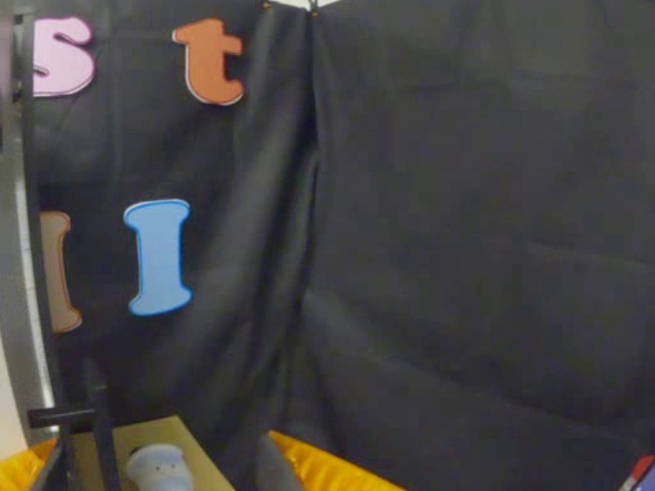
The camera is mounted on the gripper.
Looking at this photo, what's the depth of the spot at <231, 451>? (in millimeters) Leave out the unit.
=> 1088
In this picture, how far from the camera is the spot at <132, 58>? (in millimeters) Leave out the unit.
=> 784
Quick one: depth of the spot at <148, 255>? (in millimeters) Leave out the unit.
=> 868
